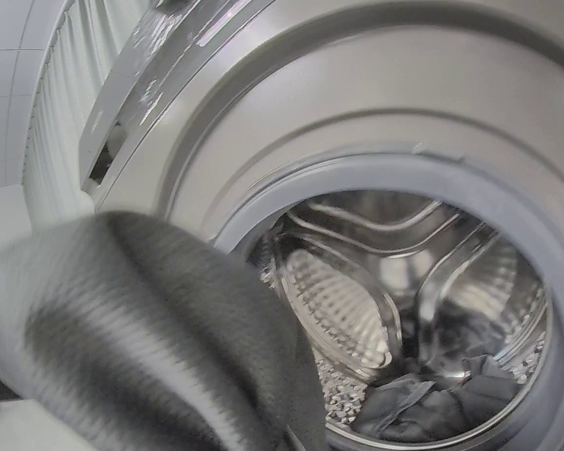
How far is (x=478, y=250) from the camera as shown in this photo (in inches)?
13.38

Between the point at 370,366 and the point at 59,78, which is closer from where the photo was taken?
the point at 370,366

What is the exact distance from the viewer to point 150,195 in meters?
0.221

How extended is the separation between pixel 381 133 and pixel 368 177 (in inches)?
0.98

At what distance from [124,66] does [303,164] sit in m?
0.219

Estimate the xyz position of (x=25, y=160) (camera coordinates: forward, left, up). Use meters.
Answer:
(2.543, 3.530, 1.163)

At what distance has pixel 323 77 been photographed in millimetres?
137

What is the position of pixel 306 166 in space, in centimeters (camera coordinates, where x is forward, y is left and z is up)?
(14.8, -1.4, 3.4)

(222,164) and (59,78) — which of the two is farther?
(59,78)

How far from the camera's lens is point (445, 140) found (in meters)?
0.112

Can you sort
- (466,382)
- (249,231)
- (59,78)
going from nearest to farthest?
(249,231) < (466,382) < (59,78)

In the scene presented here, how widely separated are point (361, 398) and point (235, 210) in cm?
43.6

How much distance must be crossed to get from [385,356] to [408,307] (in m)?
0.124

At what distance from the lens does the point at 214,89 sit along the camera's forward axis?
0.161m

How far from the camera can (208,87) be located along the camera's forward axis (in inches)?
6.38

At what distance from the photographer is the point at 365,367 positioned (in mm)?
455

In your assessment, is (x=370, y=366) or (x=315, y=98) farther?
(x=370, y=366)

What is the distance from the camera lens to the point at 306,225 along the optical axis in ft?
1.595

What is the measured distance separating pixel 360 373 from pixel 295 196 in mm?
462

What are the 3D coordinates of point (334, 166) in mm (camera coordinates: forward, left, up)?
(136, -28, 31)

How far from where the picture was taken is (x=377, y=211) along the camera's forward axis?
0.410 meters

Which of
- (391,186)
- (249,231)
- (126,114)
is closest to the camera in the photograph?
(391,186)

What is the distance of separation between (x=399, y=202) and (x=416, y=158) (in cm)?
30.3
